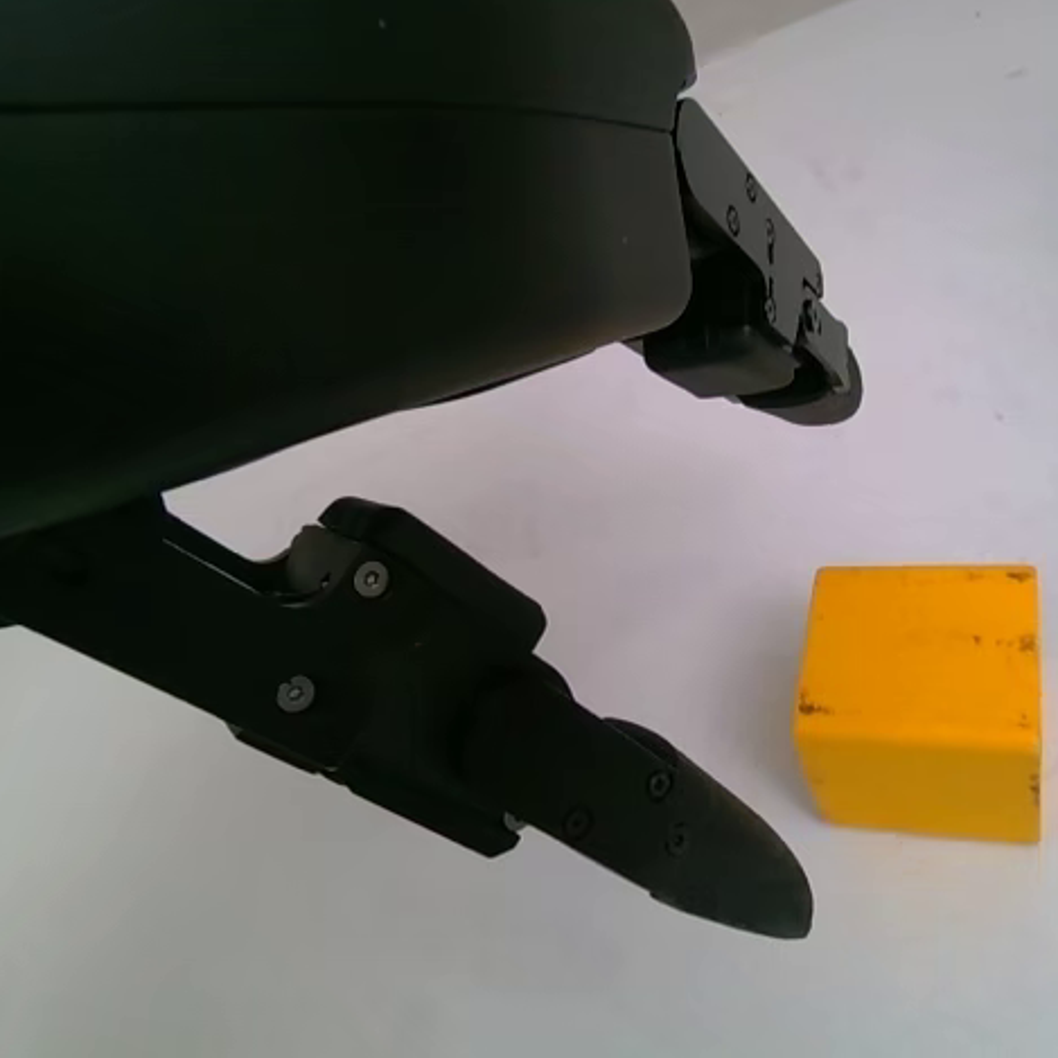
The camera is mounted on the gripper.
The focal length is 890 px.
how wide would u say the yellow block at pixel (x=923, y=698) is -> 5.0 centimeters
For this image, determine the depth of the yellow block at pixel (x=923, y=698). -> 18.9 centimeters
